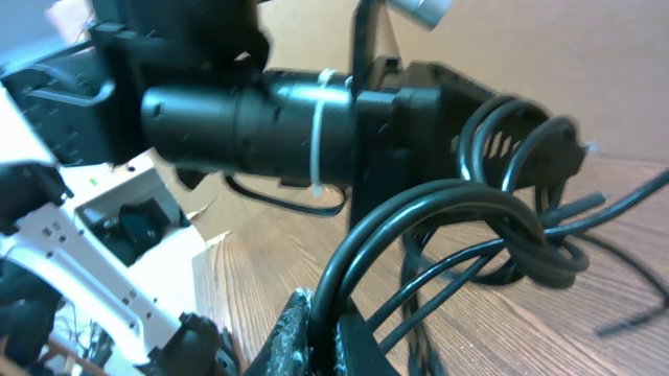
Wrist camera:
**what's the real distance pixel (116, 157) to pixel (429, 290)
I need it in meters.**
Approximately 0.47 metres

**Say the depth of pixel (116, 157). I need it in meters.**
Approximately 0.17 metres

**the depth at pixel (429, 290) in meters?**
Approximately 0.52 metres

